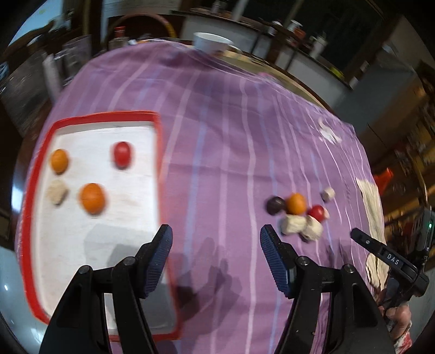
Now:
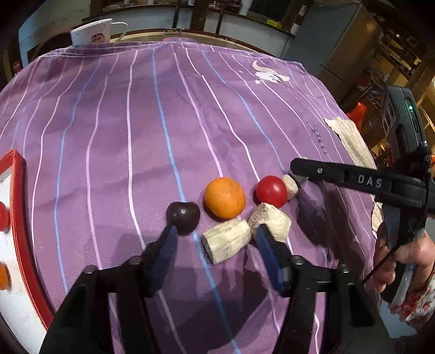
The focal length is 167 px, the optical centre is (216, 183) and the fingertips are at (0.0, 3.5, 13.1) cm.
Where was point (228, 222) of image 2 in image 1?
[295, 215]
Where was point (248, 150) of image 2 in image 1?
[308, 185]
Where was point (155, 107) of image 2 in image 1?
[262, 136]
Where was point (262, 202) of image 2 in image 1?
[309, 215]
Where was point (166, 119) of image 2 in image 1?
[270, 149]
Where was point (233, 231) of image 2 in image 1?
[300, 220]
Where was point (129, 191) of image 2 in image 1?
[249, 182]
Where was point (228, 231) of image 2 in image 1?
[298, 219]
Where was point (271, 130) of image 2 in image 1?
[322, 176]
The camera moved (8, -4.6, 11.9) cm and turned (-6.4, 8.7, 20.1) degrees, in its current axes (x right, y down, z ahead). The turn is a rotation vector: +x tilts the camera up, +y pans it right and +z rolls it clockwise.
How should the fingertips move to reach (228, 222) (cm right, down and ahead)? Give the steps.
In image 1: (295, 215)
Lens distortion: small
Without the rotation = (295, 215) rotated by (6.4, -8.7, -20.1) degrees = (268, 172)
Parallax in y = 172 − 222 = -50 px
Pixels from centre = 172 − 183 = -11 px
Depth = (focal length × move down − pixels from centre × move ahead) / parallax = (167 × (-4.6) − (-11) × 11.9) / (-50) = (-768.2 − (-130.9)) / (-50) = -637.3 / (-50) = 12.7 cm
Right of the camera = (x − centre x) × depth / focal length = (228 − 216) × 12.7 / 167 = 0.9 cm
Down from the camera = (y − centre y) × depth / focal length = (222 − 183) × 12.7 / 167 = 3.0 cm
Offset = (right, down, depth) − fingertips = (0.9, 3.0, 12.7) − (0.0, 3.5, 13.1) = (0.9, -0.5, -0.4) cm
Is that point where the fingertips would close? yes
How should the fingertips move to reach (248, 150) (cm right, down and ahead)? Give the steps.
In image 1: (308, 185)
Lens distortion: too large to triangulate
Depth ≈ 18.8 cm
Right of the camera = (x − centre x) × depth / focal length = (248 − 216) × 18.8 / 167 = 3.6 cm
Down from the camera = (y − centre y) × depth / focal length = (150 − 183) × 18.8 / 167 = -3.7 cm
Offset = (right, down, depth) − fingertips = (3.6, -3.7, 18.8) − (0.0, 3.5, 13.1) = (3.6, -7.2, 5.7) cm
Is that point where the fingertips would close? no
